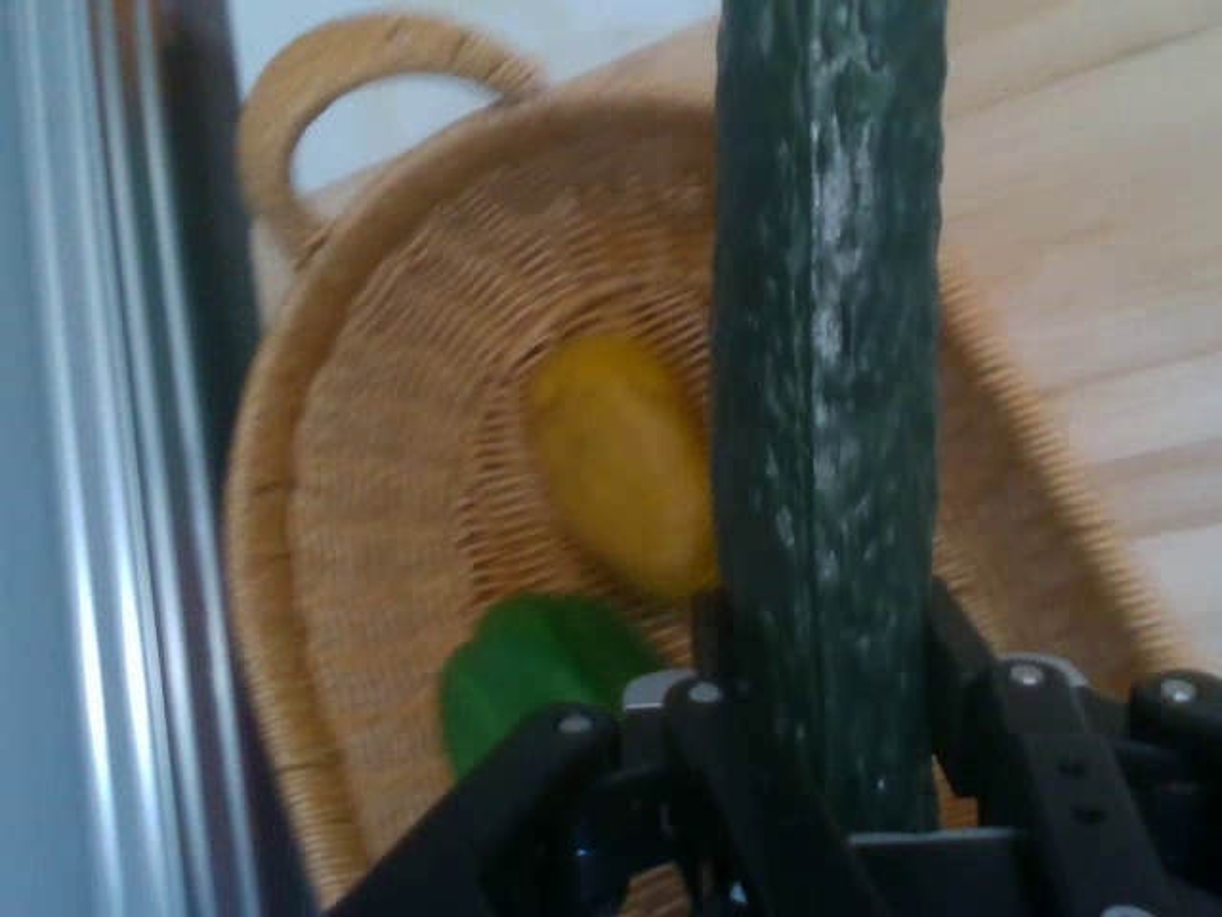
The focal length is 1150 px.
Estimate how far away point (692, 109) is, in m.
0.339
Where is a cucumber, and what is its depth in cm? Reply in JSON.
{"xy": [831, 381], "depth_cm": 15.7}
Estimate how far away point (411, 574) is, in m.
0.424
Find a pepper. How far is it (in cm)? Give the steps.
Position in the image: (535, 669)
Endpoints: (441, 708), (627, 624)
Size in the image = sqrt((627 - 441)^2 + (708 - 624)^2) = 204 px
Real size: about 6.5 cm
Depth = focal length * real size / size in the image = 1150 * 6.5 / 204 = 36.6 cm
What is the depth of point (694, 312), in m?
0.384
